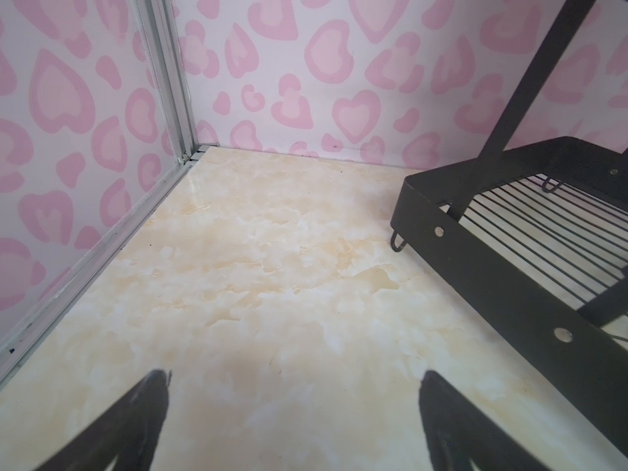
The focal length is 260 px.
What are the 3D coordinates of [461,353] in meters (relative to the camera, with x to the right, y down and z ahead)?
(0.115, 0.087, 0.219)

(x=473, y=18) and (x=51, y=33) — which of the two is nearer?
(x=51, y=33)

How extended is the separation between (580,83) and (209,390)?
55.2 centimetres

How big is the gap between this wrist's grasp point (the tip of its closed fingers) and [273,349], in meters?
0.116

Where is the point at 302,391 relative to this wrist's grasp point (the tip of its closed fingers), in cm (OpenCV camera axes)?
(-0.1, 5.3, 9.0)

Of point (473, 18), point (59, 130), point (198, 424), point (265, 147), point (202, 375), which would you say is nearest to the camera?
point (198, 424)

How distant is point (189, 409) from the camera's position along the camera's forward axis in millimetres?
169

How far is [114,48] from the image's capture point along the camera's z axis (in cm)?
30.9

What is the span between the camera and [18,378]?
0.167m

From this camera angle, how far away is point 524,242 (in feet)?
1.010

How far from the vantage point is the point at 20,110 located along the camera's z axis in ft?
0.723

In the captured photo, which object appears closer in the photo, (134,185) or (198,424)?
(198,424)

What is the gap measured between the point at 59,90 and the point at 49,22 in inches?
2.24

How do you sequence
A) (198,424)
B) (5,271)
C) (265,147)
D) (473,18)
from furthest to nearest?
(265,147) → (473,18) → (5,271) → (198,424)

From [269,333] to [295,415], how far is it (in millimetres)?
59

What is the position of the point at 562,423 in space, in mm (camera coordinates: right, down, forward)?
(165, 118, 192)

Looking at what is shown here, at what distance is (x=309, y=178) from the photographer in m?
0.387

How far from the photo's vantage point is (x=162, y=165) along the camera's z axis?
427 millimetres

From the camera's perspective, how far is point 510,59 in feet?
1.213

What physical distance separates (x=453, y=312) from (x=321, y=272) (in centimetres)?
12.1

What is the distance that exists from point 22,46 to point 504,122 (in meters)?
0.397

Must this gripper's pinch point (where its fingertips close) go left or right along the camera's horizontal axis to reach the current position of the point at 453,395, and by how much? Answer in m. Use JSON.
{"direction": "right", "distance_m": 0.049}

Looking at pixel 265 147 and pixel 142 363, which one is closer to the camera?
pixel 142 363

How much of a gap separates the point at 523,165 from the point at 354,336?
1.047 feet

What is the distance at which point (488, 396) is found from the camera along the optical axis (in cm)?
19.8

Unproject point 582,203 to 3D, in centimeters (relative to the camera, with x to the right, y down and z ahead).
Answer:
(34.3, -3.8, 37.1)

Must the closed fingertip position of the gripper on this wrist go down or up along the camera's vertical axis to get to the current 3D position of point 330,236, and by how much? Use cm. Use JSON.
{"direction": "up", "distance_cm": 4.9}
